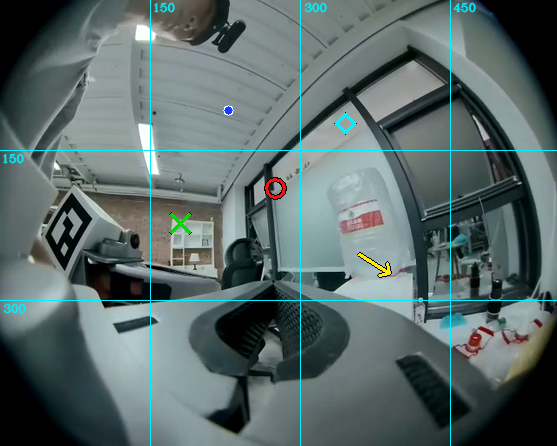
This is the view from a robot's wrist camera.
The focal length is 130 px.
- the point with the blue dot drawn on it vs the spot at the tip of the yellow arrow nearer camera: The spot at the tip of the yellow arrow
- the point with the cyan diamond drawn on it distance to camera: 113 centimetres
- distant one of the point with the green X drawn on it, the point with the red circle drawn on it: The point with the green X drawn on it
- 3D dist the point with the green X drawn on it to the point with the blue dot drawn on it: 267 centimetres
